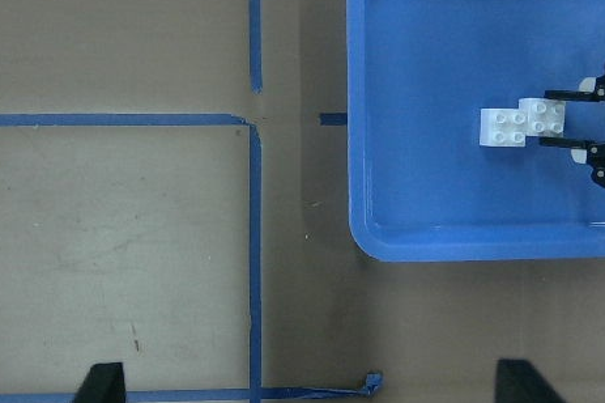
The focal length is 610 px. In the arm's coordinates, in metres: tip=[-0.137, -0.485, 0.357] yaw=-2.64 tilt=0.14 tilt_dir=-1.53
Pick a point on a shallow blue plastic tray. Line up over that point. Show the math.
Shallow blue plastic tray: at (464, 26)
Spot straight below the gripper: (258, 220)
Offset right in the picture ≈ 0.183 m
Offset up in the picture ≈ 0.165 m
Picture right, in the arm's axes = (cos(yaw), sin(yaw)) = (cos(-2.64), sin(-2.64)) = (-0.877, -0.481)
Picture up, in the arm's axes = (-sin(yaw), cos(yaw)) = (0.481, -0.877)
Move = offset right · picture right + offset up · picture up = 0.183 · (-0.877, -0.481) + 0.165 · (0.481, -0.877) = (-0.081, -0.233) m
New position = tip + move = (-0.137, -0.485) + (-0.081, -0.233) = (-0.218, -0.718) m
Distance to move = √((-0.081)² + (-0.233)²) = 0.247 m
Lined up before the move (within 0.02 m)? 0.247 ≥ 0.02, so no
